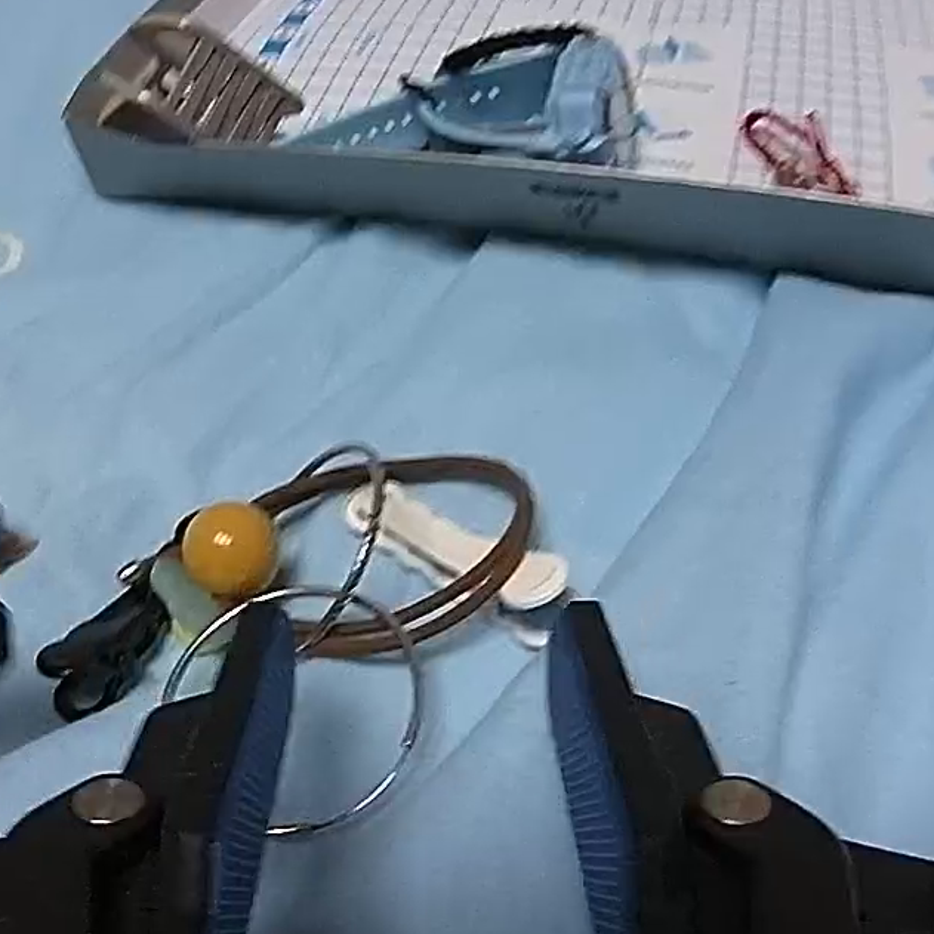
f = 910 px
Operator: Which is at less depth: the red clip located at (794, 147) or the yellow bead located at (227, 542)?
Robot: The yellow bead sits closer.
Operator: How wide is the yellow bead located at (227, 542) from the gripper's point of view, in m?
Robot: About 0.018 m.
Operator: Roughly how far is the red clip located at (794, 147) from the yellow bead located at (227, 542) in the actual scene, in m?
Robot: I get 0.207 m.
